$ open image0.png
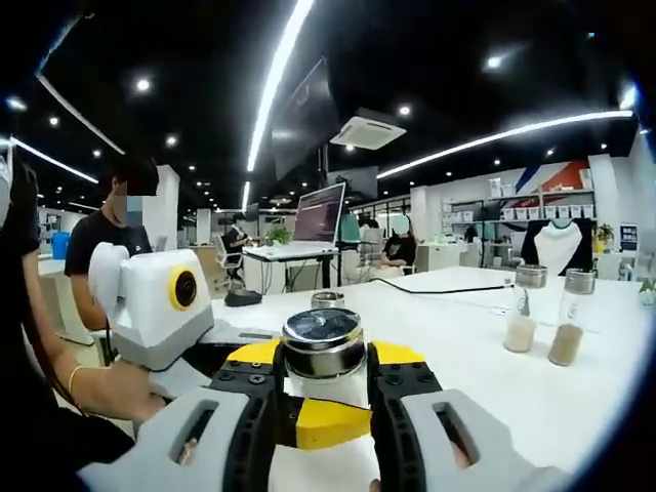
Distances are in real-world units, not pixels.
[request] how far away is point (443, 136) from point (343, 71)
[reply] Somewhere around 2.5 meters.
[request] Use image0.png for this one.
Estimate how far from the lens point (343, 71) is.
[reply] Close to 1.9 meters.
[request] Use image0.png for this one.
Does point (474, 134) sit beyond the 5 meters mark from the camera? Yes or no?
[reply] no
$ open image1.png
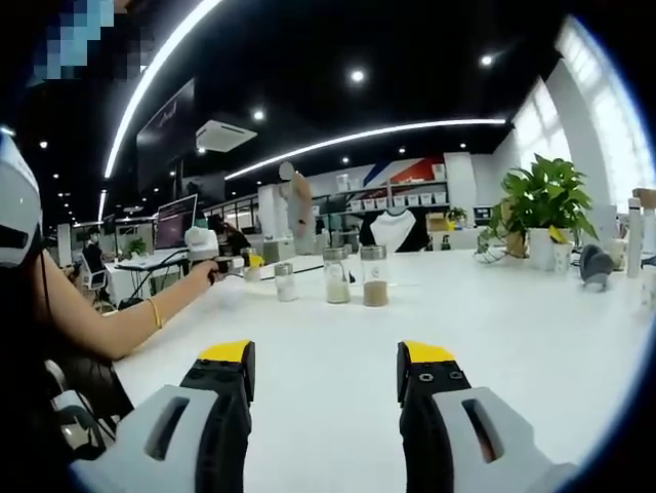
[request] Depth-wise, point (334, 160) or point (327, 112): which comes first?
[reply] point (327, 112)
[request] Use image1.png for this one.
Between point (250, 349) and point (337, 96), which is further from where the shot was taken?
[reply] Probably point (337, 96).
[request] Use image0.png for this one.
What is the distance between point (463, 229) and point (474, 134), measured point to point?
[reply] Approximately 2.6 meters.
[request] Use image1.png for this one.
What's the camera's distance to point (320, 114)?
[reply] Roughly 3.3 meters from the viewpoint.
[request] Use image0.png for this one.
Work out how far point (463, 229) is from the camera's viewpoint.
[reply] That's 4.9 meters.
